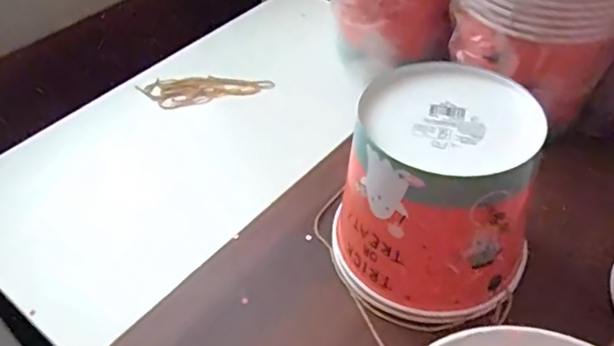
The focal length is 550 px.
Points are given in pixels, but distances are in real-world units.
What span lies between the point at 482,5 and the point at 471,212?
0.748 ft

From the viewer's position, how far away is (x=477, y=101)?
1.374ft

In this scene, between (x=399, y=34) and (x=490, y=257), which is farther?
(x=399, y=34)

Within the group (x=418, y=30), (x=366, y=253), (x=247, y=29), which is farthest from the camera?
(x=247, y=29)

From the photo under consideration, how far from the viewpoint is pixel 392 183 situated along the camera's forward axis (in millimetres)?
375

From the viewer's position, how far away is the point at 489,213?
14.64 inches

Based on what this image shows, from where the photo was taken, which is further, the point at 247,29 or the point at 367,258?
the point at 247,29

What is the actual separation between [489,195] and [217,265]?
24.3 cm

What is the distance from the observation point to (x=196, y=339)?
44.1cm

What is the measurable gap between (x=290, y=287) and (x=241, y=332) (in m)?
0.06

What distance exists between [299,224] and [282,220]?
17 millimetres

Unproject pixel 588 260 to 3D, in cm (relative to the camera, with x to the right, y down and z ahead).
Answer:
(30.1, 9.3, 59.2)

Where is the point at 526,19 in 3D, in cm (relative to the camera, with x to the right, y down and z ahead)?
(19.4, -13.6, 48.9)

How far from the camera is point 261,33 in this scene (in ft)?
2.53

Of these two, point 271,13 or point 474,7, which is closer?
point 474,7

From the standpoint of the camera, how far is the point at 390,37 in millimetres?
625

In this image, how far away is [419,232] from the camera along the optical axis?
38.8 centimetres

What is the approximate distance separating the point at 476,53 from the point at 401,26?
111mm

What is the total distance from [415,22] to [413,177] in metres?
0.31

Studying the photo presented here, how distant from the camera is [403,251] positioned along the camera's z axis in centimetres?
40.4

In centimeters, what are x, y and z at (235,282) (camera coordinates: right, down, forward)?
(-6.1, 9.4, 47.4)

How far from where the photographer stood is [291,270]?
483 millimetres

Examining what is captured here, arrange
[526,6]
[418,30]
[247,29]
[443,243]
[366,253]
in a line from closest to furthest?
1. [443,243]
2. [366,253]
3. [526,6]
4. [418,30]
5. [247,29]
